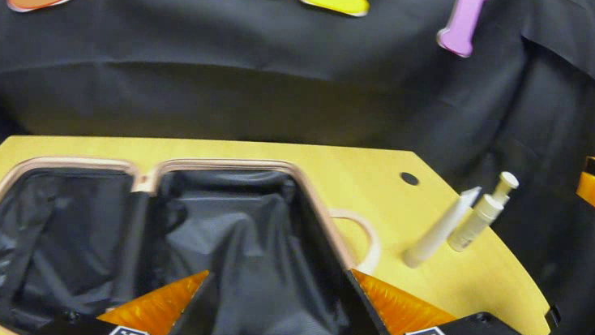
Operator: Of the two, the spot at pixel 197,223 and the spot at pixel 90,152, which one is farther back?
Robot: The spot at pixel 90,152.
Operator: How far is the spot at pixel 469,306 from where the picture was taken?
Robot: Approximately 281 mm.
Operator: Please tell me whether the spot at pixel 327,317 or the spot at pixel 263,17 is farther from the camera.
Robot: The spot at pixel 263,17.
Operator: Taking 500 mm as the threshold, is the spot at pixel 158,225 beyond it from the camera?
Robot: Nope.
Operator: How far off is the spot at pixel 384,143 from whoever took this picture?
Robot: Approximately 610 mm.
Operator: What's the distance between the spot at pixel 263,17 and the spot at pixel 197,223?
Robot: Approximately 367 mm.
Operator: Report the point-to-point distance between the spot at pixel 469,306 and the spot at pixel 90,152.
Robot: Approximately 717 mm.
